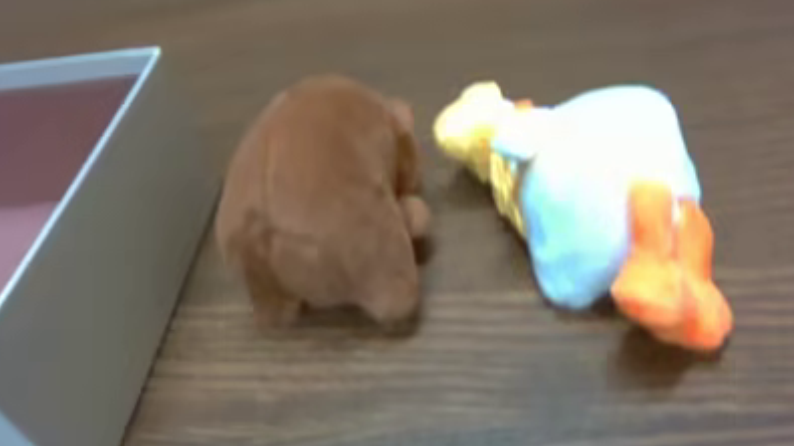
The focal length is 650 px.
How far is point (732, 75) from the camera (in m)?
0.38
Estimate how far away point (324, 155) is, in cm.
26.0
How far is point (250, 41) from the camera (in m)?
0.52
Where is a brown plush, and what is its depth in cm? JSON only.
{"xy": [322, 213], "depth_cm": 25.4}
